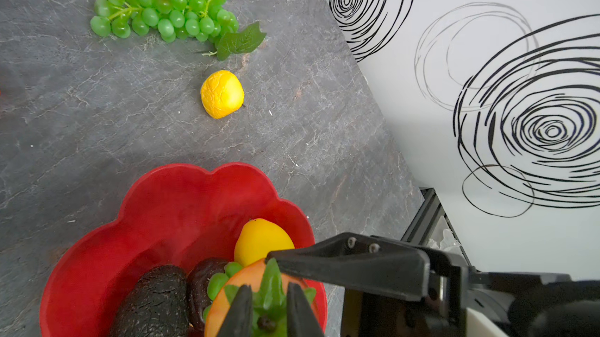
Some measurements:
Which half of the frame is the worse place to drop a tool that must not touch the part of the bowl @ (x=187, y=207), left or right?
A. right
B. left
B
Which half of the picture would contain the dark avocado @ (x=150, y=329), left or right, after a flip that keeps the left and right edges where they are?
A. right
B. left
B
